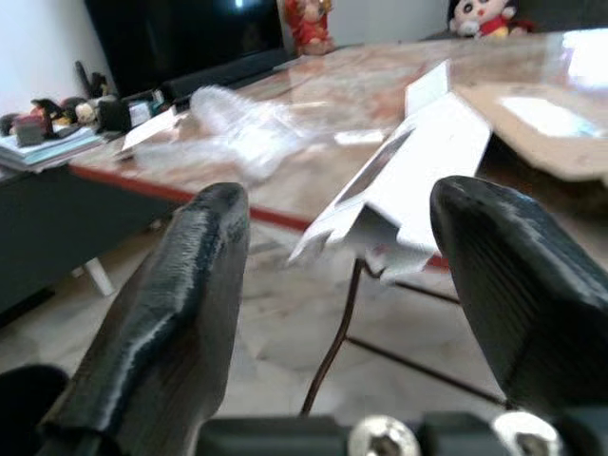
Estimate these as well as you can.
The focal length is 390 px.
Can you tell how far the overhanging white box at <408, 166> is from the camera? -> 27.8 cm
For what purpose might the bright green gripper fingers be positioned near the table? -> The gripper fingers are black rather than bright green, and they may be positioned to grasp an item at the table's edge.
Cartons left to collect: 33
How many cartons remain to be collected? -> There are 33 cartons left to collect.
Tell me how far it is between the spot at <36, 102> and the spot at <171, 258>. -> 129.1 cm
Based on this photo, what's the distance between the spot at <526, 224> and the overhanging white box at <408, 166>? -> 22.1 cm
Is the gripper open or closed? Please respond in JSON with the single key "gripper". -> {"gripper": "open"}
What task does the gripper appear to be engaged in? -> Approaching a white carton to grasp it
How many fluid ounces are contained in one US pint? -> 16 US fluid ounces
